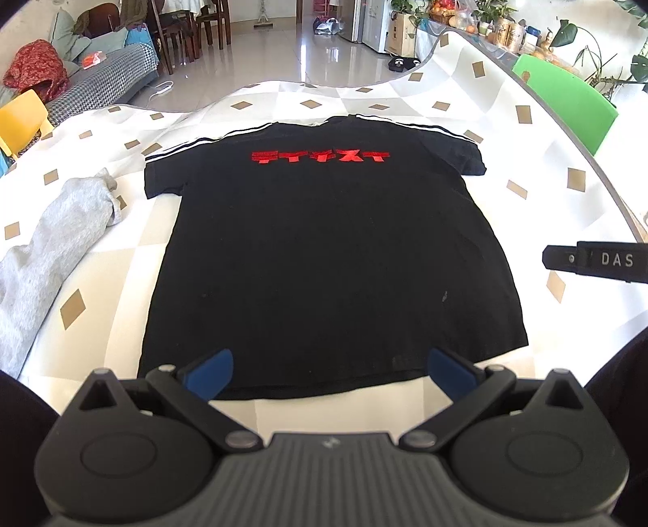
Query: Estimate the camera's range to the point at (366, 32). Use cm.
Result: 210.2 cm
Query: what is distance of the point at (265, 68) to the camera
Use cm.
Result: 171.4 cm
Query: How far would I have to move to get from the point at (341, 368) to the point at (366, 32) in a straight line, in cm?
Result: 302.3 cm
